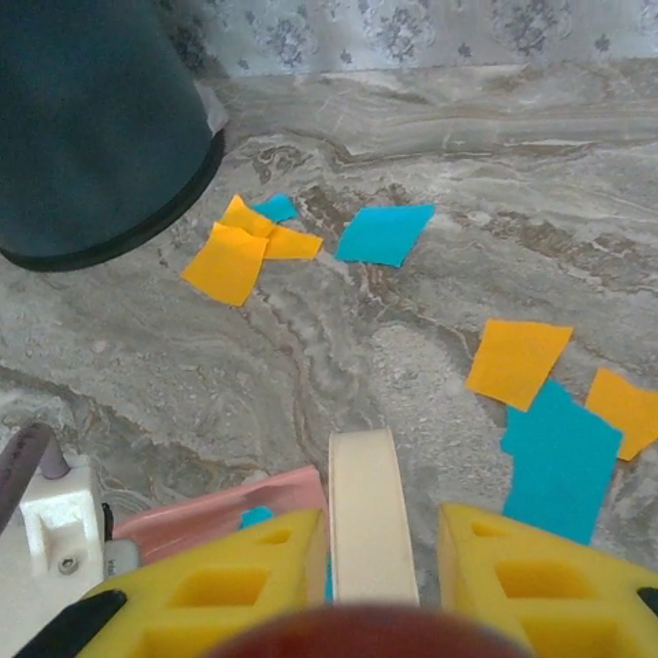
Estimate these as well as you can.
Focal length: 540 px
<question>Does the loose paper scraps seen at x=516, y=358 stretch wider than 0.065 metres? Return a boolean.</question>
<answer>false</answer>
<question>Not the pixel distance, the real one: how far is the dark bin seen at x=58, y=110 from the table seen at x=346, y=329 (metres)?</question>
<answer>0.246 metres</answer>
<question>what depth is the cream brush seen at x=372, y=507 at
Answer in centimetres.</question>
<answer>15.5 centimetres</answer>
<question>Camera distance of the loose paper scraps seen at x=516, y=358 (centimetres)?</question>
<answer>31.4 centimetres</answer>
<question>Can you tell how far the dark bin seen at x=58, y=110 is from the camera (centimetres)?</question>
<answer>36.0 centimetres</answer>
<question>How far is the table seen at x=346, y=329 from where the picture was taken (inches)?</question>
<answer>13.9 inches</answer>
